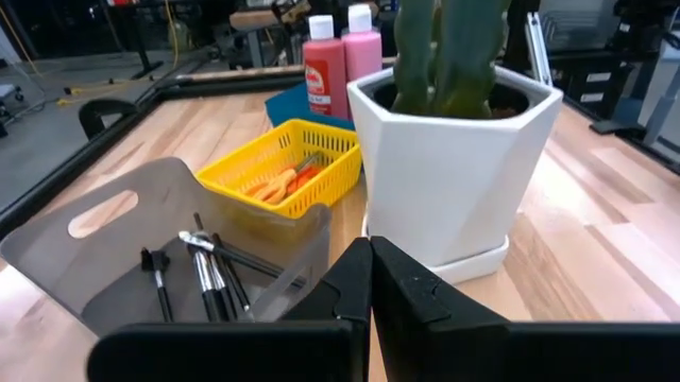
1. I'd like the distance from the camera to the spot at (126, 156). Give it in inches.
19.9
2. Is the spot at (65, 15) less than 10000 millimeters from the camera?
yes
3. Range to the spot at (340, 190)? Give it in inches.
14.2
